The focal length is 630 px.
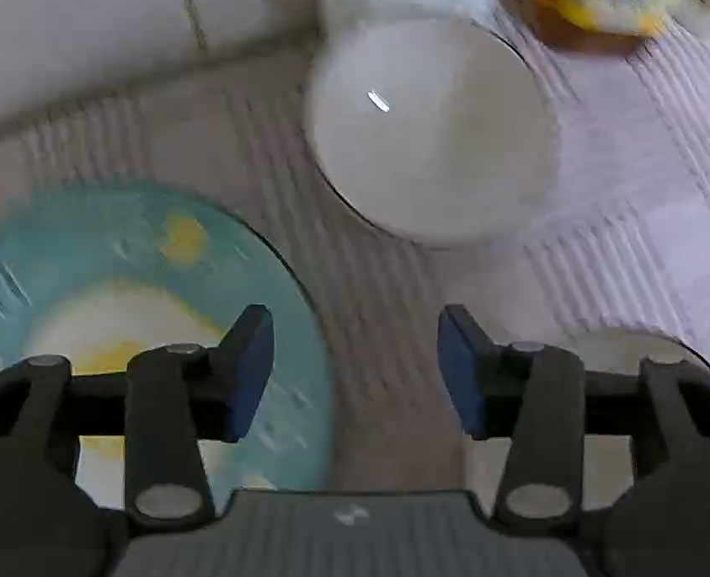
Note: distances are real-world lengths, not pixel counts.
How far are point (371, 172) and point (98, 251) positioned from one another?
144 mm

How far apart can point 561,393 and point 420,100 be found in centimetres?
26.2

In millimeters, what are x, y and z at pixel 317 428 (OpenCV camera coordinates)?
(-16, 62, 272)

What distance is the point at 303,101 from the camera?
0.359 metres

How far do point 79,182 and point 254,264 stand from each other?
135 mm

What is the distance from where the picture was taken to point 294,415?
0.280 metres

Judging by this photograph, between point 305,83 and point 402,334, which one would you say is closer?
point 402,334

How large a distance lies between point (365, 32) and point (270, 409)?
0.621 feet

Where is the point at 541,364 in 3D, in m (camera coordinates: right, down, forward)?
(0.030, 0.013, 0.099)

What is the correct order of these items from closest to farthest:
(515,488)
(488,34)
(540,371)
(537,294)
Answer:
(515,488) < (540,371) < (488,34) < (537,294)

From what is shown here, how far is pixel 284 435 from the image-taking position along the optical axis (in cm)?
28.1

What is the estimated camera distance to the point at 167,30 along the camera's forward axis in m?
0.329

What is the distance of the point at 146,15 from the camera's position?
310mm

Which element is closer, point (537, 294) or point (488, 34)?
point (488, 34)

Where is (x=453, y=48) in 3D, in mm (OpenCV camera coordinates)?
(52, -124, 307)

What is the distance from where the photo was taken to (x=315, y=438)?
0.271 m

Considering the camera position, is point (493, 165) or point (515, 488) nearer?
point (515, 488)

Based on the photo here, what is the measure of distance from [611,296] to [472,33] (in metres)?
0.165

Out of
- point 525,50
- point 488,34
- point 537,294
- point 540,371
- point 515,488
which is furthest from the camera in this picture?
point 525,50

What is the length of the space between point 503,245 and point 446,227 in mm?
56

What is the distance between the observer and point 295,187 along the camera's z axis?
345 millimetres

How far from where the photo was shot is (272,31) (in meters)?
0.362

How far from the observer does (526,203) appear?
0.295 metres
